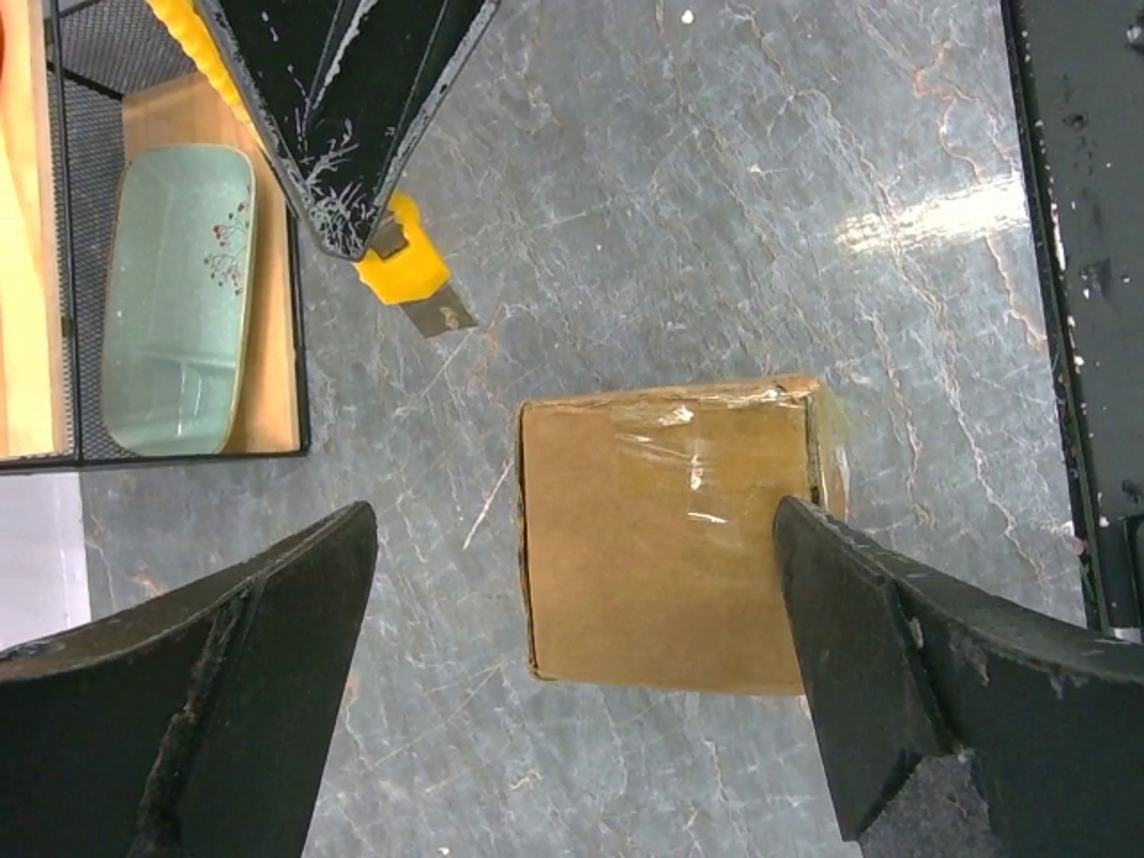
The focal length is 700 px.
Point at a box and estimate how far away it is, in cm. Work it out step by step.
Position in the image: (653, 490)
Endpoints: (681, 388), (681, 689)
Apparent size = 689 - 388 = 301 px
Real size: about 7.0 cm
Distance = focal length * real size / apparent size = 700 * 7.0 / 301 = 16.3 cm
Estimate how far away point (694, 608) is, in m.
0.160
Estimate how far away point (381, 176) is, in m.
0.173
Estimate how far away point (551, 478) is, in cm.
17.2
